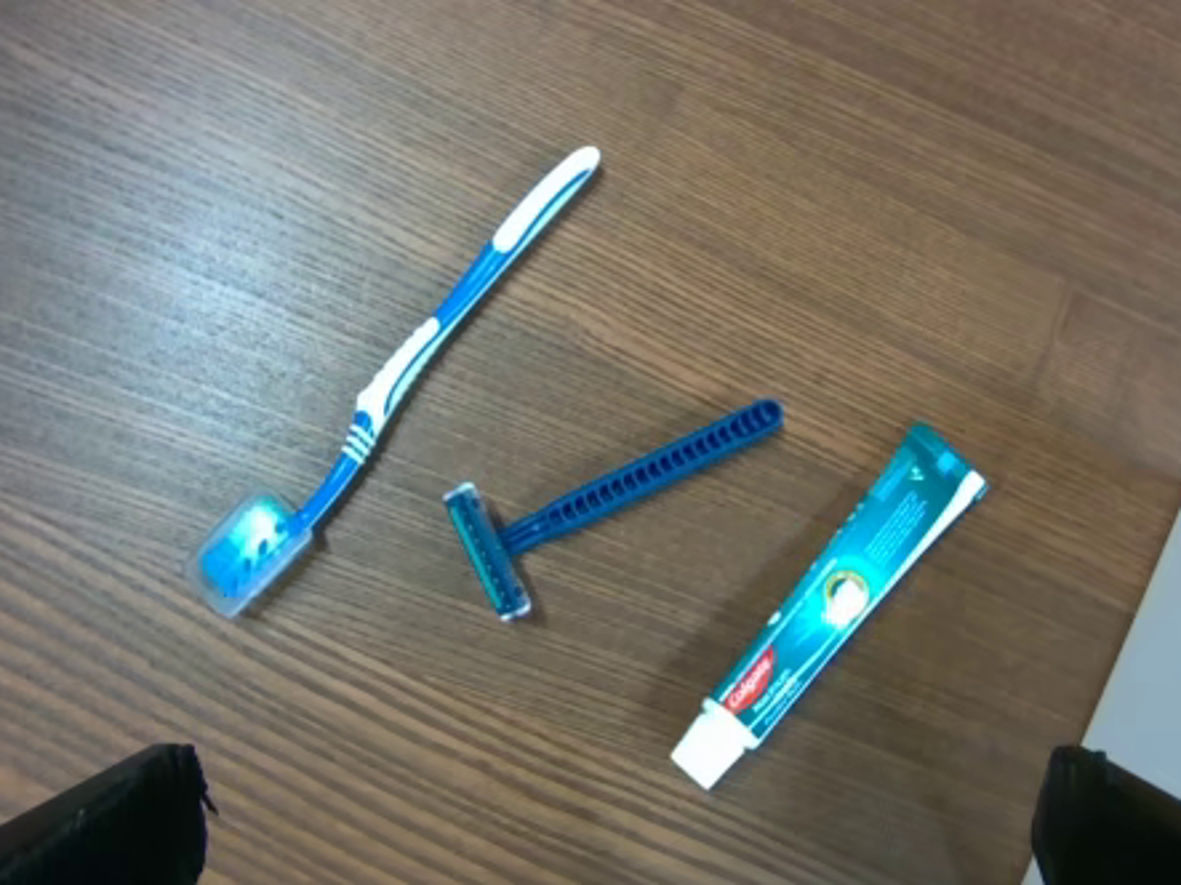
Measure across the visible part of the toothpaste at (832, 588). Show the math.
True span ≈ 14.2 cm
Edges: (678, 762), (953, 454)
Apparent span = sqrt((953 - 678)^2 + (762 - 454)^2) = 413 px
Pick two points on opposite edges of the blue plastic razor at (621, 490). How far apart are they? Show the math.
True span ≈ 11.2 cm
Edges: (472, 559), (782, 416)
Apparent span = sqrt((782 - 472)^2 + (559 - 416)^2) = 341 px
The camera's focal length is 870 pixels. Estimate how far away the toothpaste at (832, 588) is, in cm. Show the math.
Distance = focal length * true span / apparent span = 870 * 14.2 / 413 = 29.9 cm
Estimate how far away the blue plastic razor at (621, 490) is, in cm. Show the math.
Distance = focal length * true span / apparent span = 870 * 11.2 / 341 = 28.6 cm
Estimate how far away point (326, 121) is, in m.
0.284
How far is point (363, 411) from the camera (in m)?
0.269
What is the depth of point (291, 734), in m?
0.268
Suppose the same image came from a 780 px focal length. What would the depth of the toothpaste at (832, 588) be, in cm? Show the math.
Distance = focal length * true span / apparent span = 780 * 14.2 / 413 = 26.8 cm
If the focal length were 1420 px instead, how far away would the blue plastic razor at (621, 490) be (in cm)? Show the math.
Distance = focal length * true span / apparent span = 1420 * 11.2 / 341 = 46.6 cm
